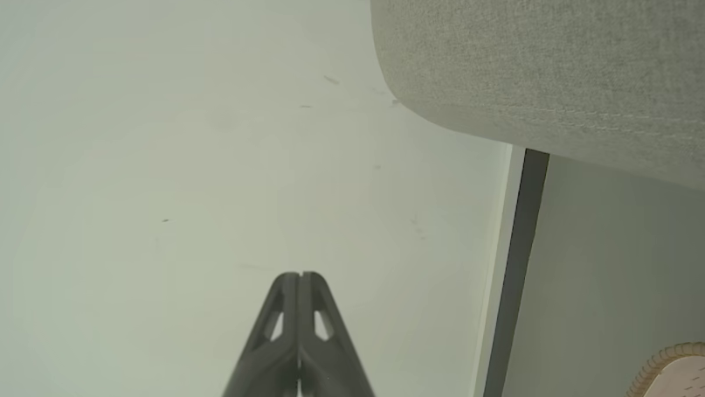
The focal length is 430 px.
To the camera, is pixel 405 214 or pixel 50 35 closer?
pixel 50 35

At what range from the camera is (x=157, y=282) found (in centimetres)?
61.5

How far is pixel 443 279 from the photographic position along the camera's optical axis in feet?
2.311

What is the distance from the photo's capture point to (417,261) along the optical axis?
26.98 inches

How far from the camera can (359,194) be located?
63.9 centimetres

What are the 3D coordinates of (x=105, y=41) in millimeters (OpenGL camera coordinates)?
(-300, 190, -524)

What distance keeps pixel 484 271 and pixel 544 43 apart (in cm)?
55.7

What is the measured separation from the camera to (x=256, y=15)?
552 mm

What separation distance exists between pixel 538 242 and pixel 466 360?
24.8 cm

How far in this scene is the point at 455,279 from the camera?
70.9cm

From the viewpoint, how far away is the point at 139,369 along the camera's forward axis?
646 millimetres

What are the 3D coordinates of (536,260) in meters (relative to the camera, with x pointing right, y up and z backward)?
(0.299, -0.101, -0.706)

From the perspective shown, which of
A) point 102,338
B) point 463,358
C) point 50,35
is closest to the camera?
point 50,35

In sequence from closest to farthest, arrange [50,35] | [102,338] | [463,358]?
[50,35] → [102,338] → [463,358]

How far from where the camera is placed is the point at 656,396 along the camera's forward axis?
0.365 m

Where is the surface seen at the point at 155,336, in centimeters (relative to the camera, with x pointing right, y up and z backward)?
(-31.9, -21.9, -63.6)

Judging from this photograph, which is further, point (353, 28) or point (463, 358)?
point (463, 358)

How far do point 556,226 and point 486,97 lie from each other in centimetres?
46.6

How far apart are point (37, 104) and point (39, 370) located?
16.49 inches

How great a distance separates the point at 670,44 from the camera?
0.150m

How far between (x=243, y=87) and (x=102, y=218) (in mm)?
269

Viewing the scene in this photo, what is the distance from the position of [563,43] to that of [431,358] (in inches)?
25.91
